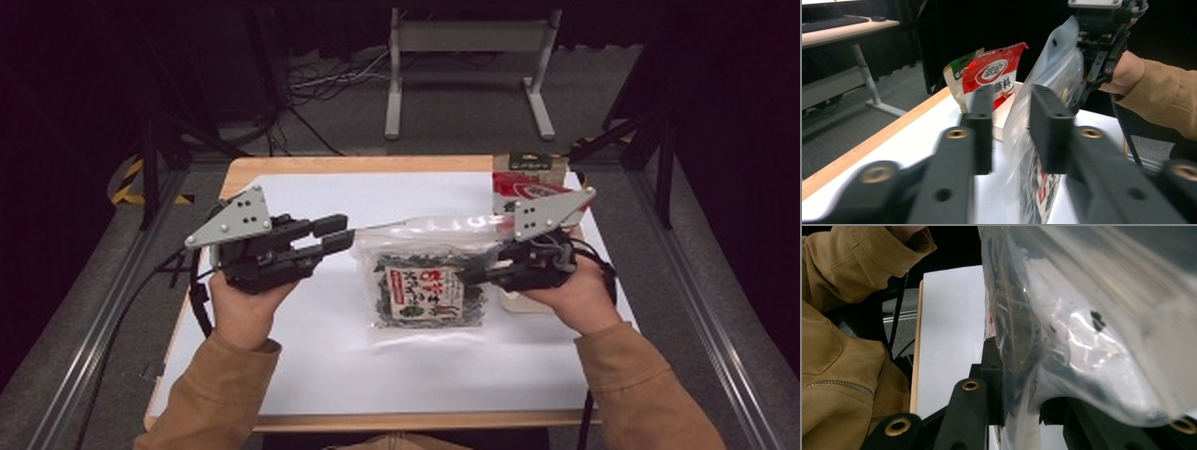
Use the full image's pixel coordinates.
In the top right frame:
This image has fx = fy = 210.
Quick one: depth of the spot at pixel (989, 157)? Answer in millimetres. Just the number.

94

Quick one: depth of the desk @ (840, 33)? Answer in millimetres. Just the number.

1094

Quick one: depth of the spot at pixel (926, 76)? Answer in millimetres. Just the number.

1602

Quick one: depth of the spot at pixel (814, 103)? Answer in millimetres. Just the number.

1460

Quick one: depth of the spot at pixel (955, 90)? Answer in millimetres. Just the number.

476

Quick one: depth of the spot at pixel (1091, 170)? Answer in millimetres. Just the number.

60

